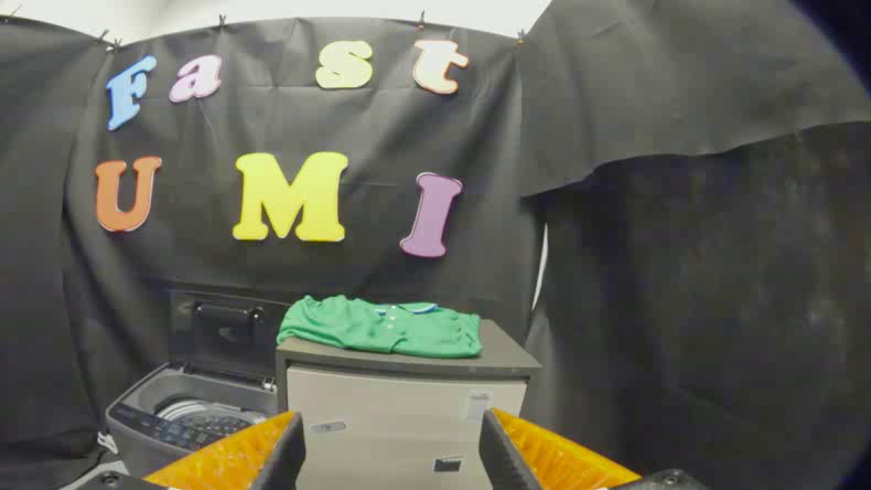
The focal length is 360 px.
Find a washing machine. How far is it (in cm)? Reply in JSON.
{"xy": [204, 396], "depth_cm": 73.5}
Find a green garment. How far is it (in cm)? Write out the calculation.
Pixel: (419, 330)
Edges: (284, 316), (479, 335)
Size in pixels = √((479 − 284)² + (335 − 316)²) = 196 px
Actual size ≈ 32.8 cm
Depth = focal length × actual size ÷ size in pixels = 360 × 32.8 ÷ 196 = 60.2 cm
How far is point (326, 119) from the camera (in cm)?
101.0
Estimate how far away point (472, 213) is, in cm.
108.9
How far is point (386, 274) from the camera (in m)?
1.10
